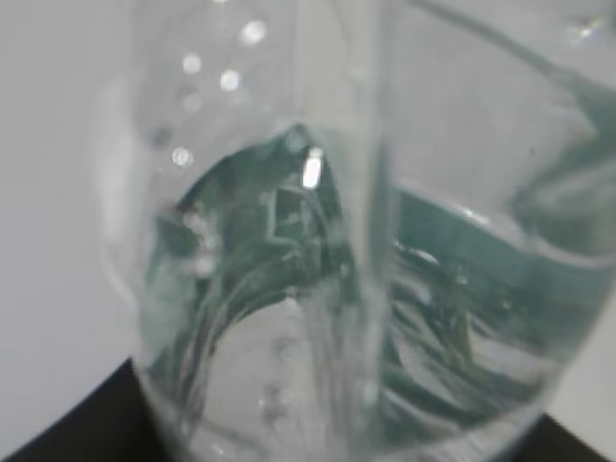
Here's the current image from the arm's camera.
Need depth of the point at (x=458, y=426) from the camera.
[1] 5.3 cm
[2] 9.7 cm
[2] 9.7 cm
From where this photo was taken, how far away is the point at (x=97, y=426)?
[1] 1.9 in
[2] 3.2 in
[2] 3.2 in
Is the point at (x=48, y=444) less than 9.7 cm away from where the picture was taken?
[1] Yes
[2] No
[1] Yes
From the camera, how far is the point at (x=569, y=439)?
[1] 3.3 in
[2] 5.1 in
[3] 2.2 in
[1] 3.3 in
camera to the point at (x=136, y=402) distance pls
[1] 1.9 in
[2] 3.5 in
[2] 3.5 in
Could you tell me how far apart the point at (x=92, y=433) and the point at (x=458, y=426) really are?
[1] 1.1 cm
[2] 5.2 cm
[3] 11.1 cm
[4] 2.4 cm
[2] 5.2 cm
